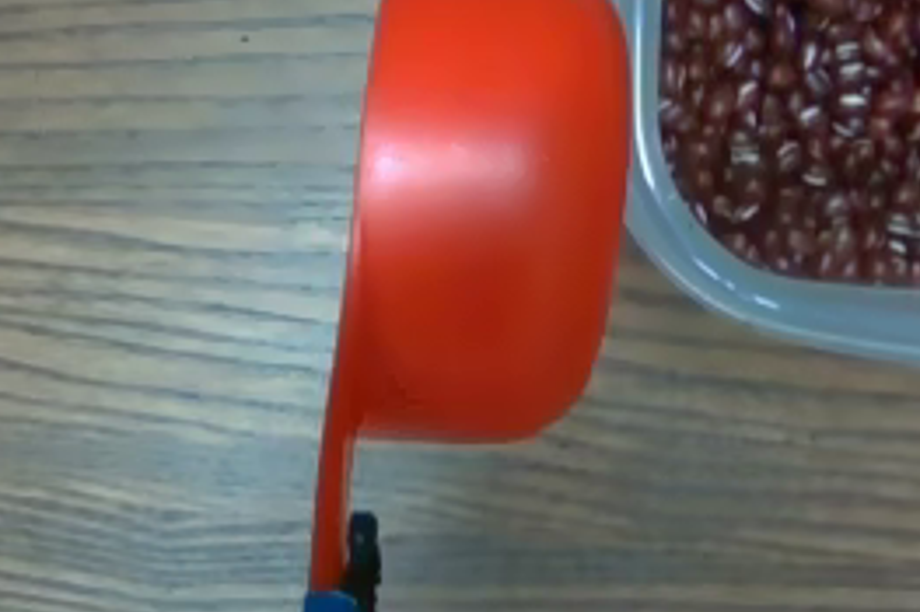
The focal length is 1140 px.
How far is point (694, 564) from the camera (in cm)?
27.2
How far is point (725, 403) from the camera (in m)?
0.27
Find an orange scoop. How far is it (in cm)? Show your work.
Location: (494, 120)
Edges: (352, 262), (609, 294)
Apparent span = sqrt((609 - 352)^2 + (294 - 262)^2) = 259 px
True span: about 2.7 cm
Distance from the camera = focal length * true span / apparent span = 1140 * 2.7 / 259 = 11.9 cm
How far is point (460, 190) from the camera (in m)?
0.11
